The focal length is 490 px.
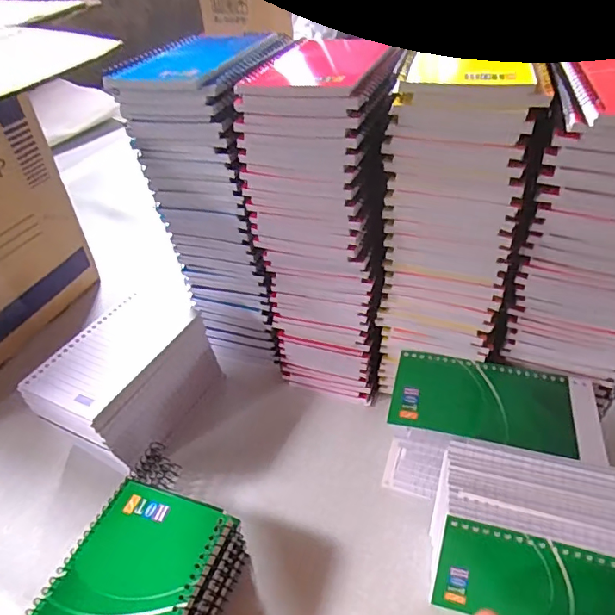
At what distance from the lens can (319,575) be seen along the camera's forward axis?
0.359m

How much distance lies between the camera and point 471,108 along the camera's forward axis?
303mm

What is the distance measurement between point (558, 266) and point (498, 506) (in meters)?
0.166

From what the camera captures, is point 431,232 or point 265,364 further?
point 265,364

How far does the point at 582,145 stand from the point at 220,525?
32.7 centimetres

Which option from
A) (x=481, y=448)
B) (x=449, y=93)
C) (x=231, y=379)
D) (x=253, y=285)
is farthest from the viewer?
(x=231, y=379)

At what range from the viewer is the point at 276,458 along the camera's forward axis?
0.428 meters

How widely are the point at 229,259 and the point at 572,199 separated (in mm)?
266

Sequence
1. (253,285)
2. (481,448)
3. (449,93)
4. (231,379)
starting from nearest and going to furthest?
(449,93) → (481,448) → (253,285) → (231,379)

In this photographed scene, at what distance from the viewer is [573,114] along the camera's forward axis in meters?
0.279

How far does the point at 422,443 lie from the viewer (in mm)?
368

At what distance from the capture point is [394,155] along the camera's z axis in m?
0.326

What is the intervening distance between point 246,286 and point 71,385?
17.1cm

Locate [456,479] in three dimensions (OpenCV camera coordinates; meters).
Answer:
(0.098, 0.114, 0.327)

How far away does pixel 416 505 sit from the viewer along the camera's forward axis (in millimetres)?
394

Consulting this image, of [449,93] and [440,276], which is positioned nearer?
[449,93]

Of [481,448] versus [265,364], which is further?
[265,364]

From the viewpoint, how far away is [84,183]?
2.685ft

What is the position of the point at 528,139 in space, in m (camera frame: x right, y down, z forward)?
(0.133, -0.101, 0.297)

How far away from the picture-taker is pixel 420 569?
0.355m

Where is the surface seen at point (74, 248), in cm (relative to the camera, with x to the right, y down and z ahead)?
(-27.5, -7.0, 58.3)

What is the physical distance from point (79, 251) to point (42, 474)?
27.2 cm

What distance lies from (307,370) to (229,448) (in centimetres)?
10.3
